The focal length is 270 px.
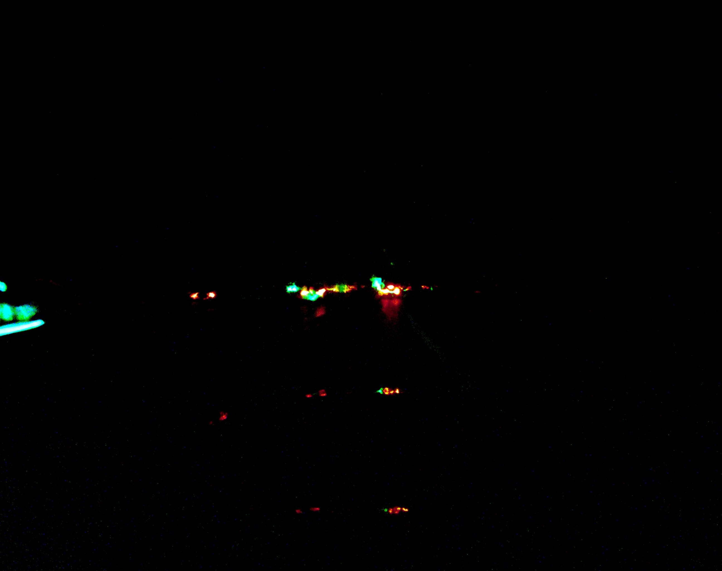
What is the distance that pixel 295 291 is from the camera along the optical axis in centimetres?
2157

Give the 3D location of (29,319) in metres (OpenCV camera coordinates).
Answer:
(-15.02, 1.55, 12.05)

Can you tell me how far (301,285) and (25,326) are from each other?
13814mm

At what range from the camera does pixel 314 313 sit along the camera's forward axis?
1506 centimetres

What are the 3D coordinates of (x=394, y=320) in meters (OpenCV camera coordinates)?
(1.21, 1.55, 11.62)

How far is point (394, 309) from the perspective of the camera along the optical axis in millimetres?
16539

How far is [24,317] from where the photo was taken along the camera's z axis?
12.0m

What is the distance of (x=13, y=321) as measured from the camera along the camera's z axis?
11.5 m

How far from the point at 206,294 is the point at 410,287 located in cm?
4063

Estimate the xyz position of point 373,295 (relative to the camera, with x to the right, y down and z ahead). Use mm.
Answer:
(2030, 2784, 68880)

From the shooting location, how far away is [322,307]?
18533 mm

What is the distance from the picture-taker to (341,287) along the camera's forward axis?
55025 millimetres

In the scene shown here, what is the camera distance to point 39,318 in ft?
41.3

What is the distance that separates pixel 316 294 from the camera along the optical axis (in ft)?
70.8

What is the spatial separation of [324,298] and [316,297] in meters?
0.63
